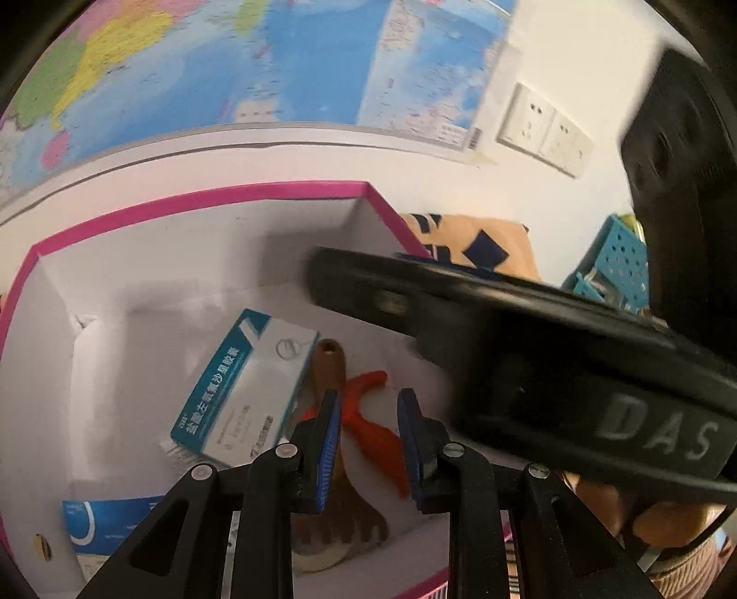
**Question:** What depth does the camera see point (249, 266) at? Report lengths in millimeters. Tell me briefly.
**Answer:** The camera sees point (249, 266) at a depth of 224 millimeters.

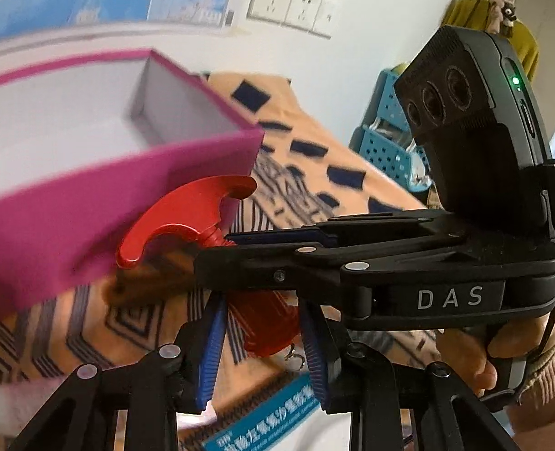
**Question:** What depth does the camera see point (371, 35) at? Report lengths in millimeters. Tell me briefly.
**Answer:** The camera sees point (371, 35) at a depth of 620 millimeters.

